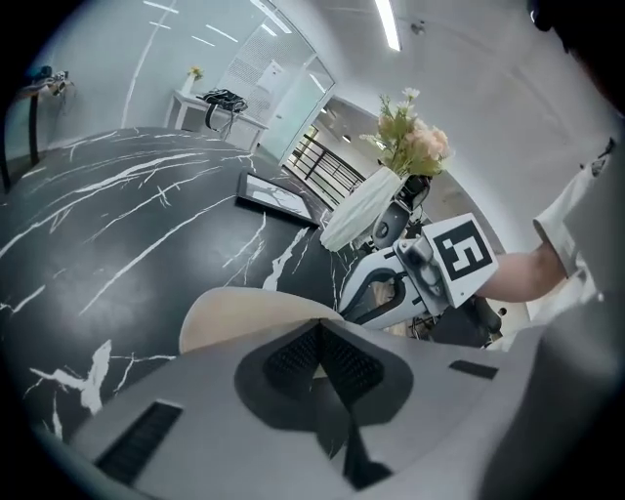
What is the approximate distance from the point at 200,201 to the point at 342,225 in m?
0.26

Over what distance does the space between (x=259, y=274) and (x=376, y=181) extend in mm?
254

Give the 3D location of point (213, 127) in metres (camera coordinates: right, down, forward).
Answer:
(-0.991, -1.183, 1.027)

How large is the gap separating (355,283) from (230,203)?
9.79 inches

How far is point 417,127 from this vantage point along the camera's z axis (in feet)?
0.59

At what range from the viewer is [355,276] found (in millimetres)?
184

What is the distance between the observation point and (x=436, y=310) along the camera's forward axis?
13.5 centimetres

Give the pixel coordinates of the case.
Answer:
[249, 317]

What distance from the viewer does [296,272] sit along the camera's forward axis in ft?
0.75

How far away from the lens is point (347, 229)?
0.30 meters

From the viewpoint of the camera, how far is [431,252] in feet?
0.45

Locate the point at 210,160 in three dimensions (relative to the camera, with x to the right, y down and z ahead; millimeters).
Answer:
(-261, -219, 292)

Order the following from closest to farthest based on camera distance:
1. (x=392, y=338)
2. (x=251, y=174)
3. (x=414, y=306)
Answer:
1. (x=392, y=338)
2. (x=414, y=306)
3. (x=251, y=174)

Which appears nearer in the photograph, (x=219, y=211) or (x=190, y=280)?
(x=190, y=280)

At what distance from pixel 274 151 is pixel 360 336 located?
3992 millimetres

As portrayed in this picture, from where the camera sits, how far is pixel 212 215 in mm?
198

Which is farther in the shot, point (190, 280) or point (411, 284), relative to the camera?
point (411, 284)

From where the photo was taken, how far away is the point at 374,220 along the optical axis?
302 millimetres
